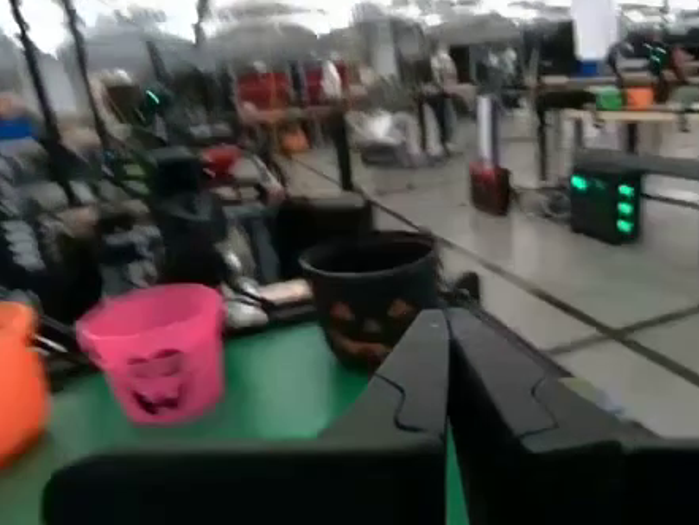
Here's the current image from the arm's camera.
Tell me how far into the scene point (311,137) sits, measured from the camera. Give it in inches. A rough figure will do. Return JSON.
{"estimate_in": 211}
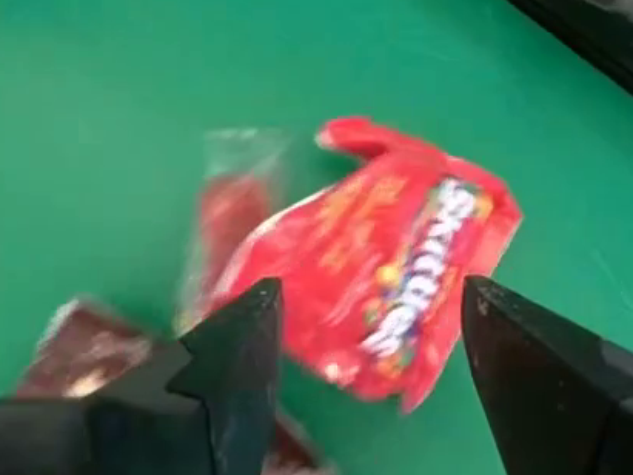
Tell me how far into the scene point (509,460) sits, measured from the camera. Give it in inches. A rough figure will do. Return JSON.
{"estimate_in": 3}
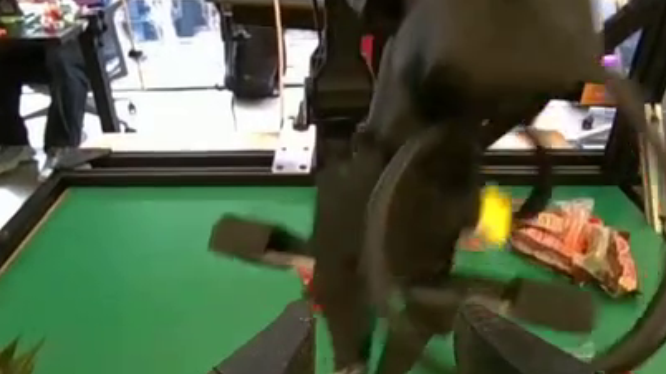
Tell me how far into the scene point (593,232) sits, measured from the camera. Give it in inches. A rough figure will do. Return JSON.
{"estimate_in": 21}
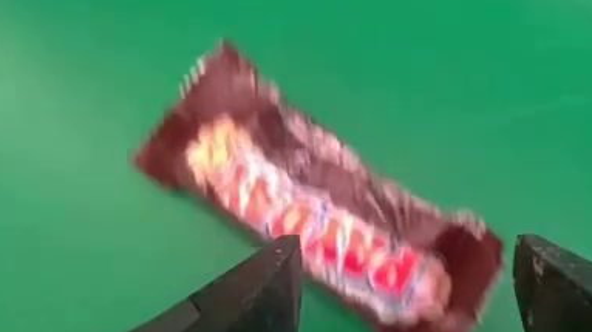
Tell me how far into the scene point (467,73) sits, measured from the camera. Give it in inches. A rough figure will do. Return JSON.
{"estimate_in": 6}
